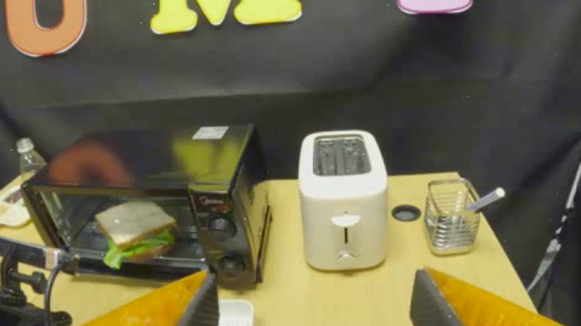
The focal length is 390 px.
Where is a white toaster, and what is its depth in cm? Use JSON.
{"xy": [340, 156], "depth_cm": 58.0}
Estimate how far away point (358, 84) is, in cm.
84.8
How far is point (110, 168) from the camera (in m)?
0.52
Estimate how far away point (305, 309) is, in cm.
47.9
